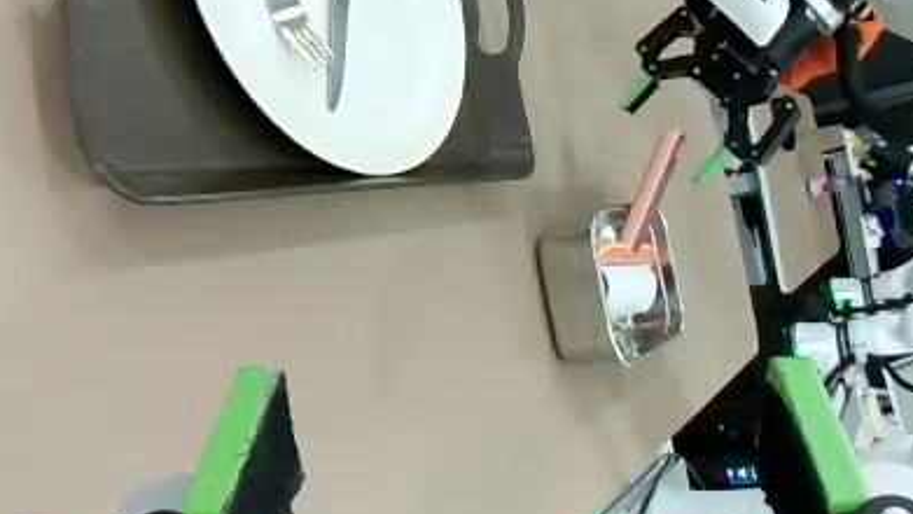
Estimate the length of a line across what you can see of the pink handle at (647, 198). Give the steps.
Physical size ≈ 10.7 cm
Opposite edges: (627, 247), (676, 131)
Apparent size = sqrt((676 - 627)^2 + (247 - 131)^2) = 126 px
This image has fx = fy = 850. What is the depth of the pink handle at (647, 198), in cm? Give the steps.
Depth = focal length * physical size / apparent size = 850 * 10.7 / 126 = 72.2 cm
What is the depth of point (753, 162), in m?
0.695
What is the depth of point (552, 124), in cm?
75.3
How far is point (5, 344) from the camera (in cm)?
27.6
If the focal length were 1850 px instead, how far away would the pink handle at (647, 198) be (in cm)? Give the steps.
Depth = focal length * physical size / apparent size = 1850 * 10.7 / 126 = 157.1 cm
